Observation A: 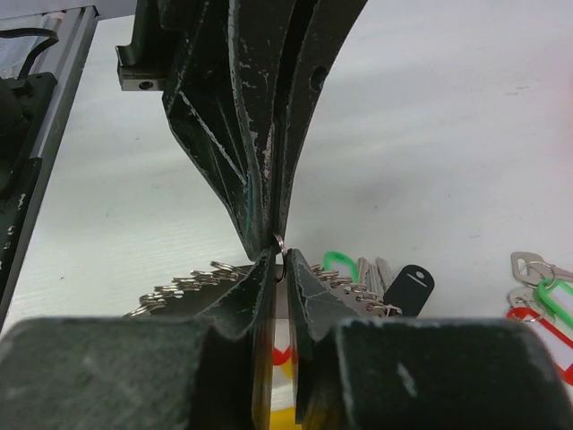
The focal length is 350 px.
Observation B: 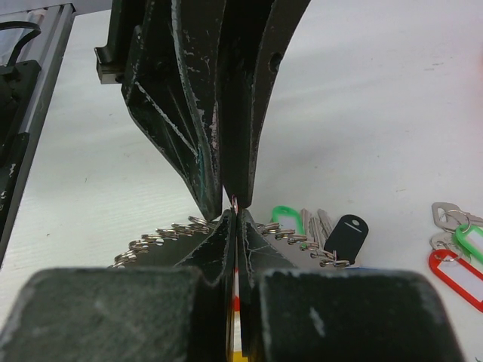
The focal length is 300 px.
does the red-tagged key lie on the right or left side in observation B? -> right
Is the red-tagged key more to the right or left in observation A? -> right
